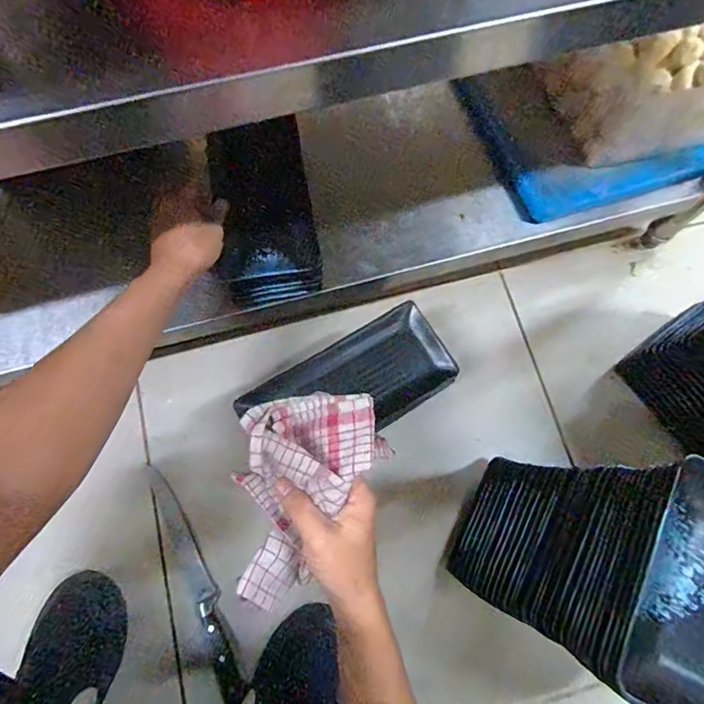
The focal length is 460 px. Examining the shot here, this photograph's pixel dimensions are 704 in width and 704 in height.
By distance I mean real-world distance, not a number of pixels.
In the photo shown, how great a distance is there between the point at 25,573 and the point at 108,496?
124mm

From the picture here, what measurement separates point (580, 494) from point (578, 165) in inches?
17.34

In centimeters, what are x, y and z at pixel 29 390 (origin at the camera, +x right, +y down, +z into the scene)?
(-24.7, 2.9, 35.3)

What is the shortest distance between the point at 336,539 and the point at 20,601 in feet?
1.576

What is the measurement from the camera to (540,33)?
1.873 ft

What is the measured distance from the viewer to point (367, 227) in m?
0.614

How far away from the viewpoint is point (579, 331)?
721 millimetres

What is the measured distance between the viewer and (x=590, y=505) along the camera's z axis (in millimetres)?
443

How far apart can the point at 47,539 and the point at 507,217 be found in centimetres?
74.8

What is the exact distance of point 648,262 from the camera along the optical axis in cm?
76.5

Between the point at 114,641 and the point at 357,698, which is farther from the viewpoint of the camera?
the point at 114,641

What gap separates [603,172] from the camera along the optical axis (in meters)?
0.627

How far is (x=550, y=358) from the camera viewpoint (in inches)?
28.46

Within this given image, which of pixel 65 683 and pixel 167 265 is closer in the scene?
pixel 167 265

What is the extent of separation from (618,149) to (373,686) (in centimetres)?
67.8

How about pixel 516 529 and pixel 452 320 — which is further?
pixel 452 320

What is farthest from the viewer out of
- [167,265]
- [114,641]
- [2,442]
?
[114,641]

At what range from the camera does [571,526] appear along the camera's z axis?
0.454 metres

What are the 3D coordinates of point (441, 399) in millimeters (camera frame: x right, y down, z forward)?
(136, 71, 698)

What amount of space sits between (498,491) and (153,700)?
0.498 m

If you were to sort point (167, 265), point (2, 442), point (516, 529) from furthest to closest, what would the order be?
1. point (516, 529)
2. point (167, 265)
3. point (2, 442)

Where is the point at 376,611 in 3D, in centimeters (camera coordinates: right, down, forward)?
(2.0, 21.0, 37.4)

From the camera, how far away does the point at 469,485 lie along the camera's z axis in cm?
66.1
